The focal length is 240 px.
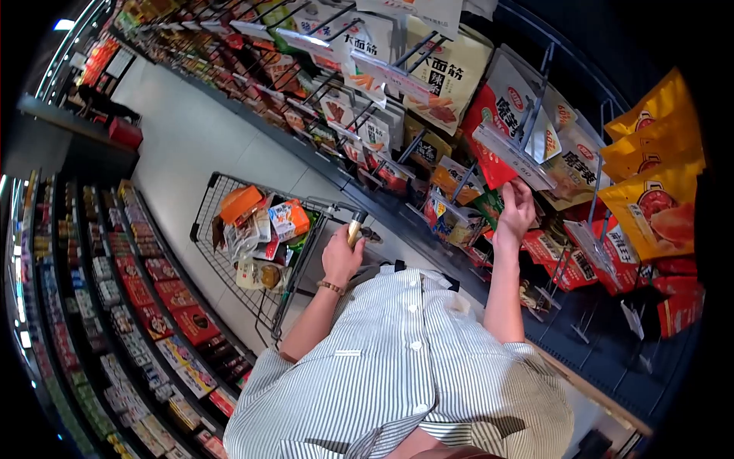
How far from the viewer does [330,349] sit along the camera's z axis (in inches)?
10.12

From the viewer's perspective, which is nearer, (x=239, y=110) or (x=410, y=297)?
(x=410, y=297)

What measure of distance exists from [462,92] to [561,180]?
0.270 metres

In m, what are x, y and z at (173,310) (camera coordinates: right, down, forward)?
(-1.354, 0.596, 1.313)

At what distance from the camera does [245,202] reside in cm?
88.1

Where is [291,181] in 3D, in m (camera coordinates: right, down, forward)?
(-0.443, -0.352, 1.627)

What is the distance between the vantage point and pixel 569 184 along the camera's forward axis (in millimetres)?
316

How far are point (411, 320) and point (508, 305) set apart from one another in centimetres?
20.7

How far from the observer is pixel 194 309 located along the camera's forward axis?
1478mm

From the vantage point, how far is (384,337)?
27.1 centimetres

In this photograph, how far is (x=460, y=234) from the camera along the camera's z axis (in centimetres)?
92.5

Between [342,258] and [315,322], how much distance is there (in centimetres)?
15.2

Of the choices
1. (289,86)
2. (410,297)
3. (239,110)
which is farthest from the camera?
(239,110)

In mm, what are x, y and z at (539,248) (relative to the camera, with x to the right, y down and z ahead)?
(609, 58, 586)

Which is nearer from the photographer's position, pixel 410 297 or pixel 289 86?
pixel 410 297

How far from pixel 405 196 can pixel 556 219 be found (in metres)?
0.871

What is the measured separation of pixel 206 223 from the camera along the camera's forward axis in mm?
1026

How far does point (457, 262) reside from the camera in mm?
1277

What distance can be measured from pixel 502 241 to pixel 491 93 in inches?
10.54

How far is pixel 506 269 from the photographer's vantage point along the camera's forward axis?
1.177ft

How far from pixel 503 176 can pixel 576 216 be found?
0.291m

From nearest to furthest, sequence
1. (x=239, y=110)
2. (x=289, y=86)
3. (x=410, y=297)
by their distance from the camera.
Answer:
(x=410, y=297) < (x=289, y=86) < (x=239, y=110)
